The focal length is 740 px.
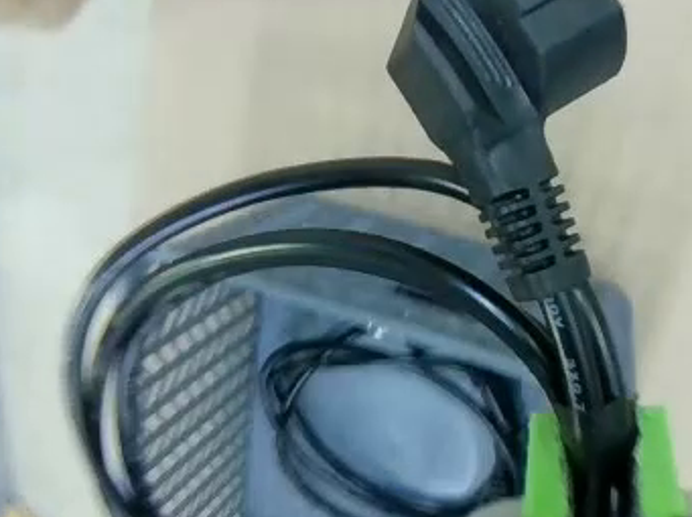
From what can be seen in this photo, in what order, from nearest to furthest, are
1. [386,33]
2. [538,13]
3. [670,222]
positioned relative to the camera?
[538,13] → [670,222] → [386,33]

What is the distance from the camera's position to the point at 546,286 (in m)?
0.12

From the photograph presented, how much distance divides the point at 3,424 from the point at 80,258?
0.69 metres

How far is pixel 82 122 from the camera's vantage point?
4.931 ft

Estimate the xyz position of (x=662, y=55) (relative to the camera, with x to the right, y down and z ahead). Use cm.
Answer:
(11.7, -7.6, 24.9)

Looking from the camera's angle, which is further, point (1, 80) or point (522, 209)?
point (1, 80)

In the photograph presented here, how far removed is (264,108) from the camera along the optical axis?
0.32 meters

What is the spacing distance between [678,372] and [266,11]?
9.22 inches

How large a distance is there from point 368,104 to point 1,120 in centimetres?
158.5

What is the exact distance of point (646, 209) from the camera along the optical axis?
26.8 centimetres

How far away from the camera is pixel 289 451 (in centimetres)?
36.5

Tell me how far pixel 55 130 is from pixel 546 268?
1608 mm

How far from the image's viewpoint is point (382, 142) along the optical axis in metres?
0.30

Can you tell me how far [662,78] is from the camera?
25.1 centimetres

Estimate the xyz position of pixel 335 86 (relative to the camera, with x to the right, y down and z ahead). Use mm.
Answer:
(-5, -73, 306)

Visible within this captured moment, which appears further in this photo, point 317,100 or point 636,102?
point 317,100

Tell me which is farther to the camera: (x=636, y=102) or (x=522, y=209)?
(x=636, y=102)

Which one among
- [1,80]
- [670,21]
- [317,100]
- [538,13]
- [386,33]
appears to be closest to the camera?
[538,13]

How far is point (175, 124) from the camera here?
34.5 cm

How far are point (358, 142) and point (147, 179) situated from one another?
0.385ft

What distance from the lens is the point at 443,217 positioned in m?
0.30

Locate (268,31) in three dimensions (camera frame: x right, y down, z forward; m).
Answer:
(-0.035, -0.099, 0.311)

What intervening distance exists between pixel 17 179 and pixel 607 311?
1646 mm
